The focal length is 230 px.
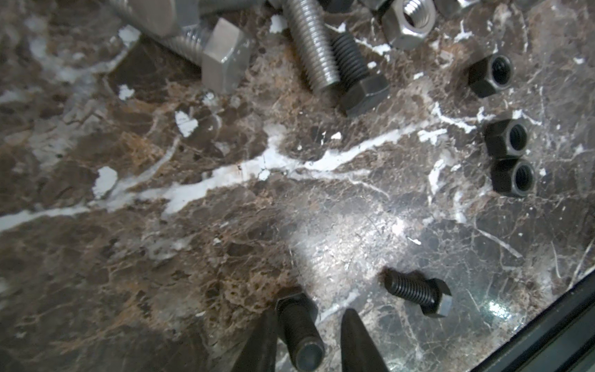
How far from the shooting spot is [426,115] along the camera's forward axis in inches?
5.26

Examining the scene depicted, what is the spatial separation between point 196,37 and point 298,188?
71mm

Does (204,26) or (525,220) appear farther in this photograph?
(525,220)

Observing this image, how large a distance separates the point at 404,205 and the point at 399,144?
0.032 meters

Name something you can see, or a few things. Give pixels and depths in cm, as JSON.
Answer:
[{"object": "black screw", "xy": [299, 329], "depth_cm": 9.1}]

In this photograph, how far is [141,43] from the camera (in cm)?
10.3

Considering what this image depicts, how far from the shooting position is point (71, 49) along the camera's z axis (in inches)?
3.88

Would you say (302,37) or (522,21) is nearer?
(302,37)

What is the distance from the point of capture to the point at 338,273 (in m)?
0.123

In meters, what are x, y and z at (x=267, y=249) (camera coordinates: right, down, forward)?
(-0.014, 0.029, 0.115)

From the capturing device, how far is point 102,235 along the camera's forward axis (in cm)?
10.1

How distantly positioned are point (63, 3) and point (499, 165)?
0.231 meters

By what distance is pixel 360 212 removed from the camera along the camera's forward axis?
126 mm

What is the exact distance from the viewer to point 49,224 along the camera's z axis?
0.097m

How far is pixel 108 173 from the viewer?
0.101 m

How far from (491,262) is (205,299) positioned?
173 mm

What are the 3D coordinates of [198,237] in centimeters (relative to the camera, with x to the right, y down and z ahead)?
(-4.5, 2.2, 10.9)

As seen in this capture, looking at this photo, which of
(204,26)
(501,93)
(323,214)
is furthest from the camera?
(501,93)
